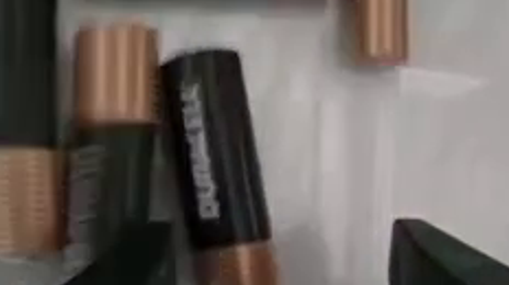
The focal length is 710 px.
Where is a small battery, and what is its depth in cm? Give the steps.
Pixel: (202, 75)
Edges: (184, 206), (264, 192)
Size in the image = sqrt((264 - 184)^2 + (206 - 192)^2) = 81 px
Actual size ≈ 1.3 cm
Distance from the camera = focal length * actual size / size in the image = 710 * 1.3 / 81 = 11.4 cm
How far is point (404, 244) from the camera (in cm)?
9.9
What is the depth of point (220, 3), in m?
0.129
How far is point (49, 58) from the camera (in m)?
0.111
